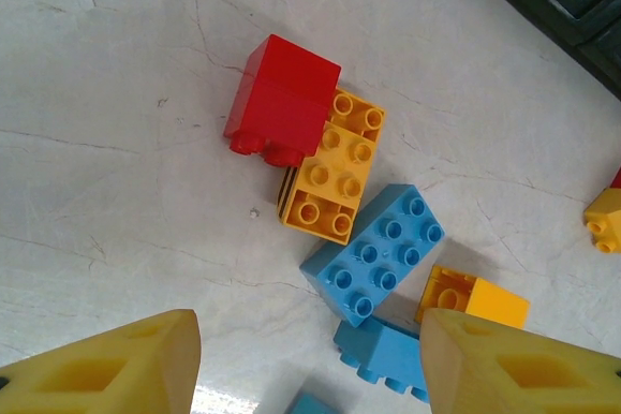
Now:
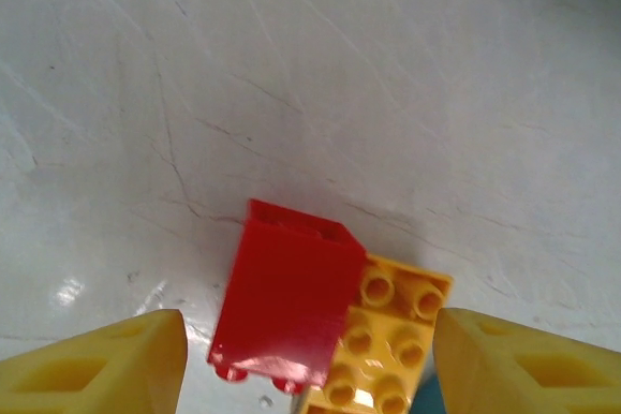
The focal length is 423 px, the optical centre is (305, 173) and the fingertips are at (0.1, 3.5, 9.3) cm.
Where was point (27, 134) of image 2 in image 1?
out of view
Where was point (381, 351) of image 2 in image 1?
[345, 150]
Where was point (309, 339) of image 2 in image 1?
[304, 116]
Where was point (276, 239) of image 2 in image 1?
[288, 49]
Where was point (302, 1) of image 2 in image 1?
out of view
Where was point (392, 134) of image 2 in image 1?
[342, 28]
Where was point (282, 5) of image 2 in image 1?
out of view
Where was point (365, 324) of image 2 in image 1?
[335, 129]
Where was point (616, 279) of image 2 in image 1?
[476, 146]
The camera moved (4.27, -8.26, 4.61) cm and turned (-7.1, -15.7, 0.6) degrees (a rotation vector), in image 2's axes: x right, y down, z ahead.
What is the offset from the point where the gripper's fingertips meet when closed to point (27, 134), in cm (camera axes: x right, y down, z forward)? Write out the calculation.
Match in image 1: out of view, so can't triangulate
Depth ≈ 12.2 cm
Right of the camera ≈ -8.2 cm
Down from the camera ≈ -1.1 cm
Offset = (right, down, depth) − fingertips = (-8.2, -1.1, 12.2) − (0.1, 3.5, 9.3) = (-8.3, -4.6, 2.9) cm
Between the fingers? no
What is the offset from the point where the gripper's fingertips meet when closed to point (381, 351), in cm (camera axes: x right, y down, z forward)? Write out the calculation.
Match in image 1: (345, 150)
Lens distortion: small
Without the rotation = (345, 150) rotated by (7.1, 15.7, -0.6) degrees = (469, 92)
Disparity in y = 92 − 351 = -259 px
Pixels from centre = 92 − 173 = -81 px
Depth = (focal length × move down − pixels from centre × move ahead) ÷ disparity = (423 × (-8.26) − (-81) × 4.61) ÷ (-259) = (-3493.98 − (-373.41)) ÷ (-259) = -3120.57 ÷ (-259) = 12.0 cm
Right of the camera = (x − centre x) × depth ÷ focal length = (381 − 305) × 12.0 ÷ 423 = 2.2 cm
Down from the camera = (y − centre y) × depth ÷ focal length = (351 − 173) × 12.0 ÷ 423 = 5.0 cm
Offset = (right, down, depth) − fingertips = (2.2, 5.0, 12.0) − (0.1, 3.5, 9.3) = (2.1, 1.5, 2.7) cm
Between the fingers? no
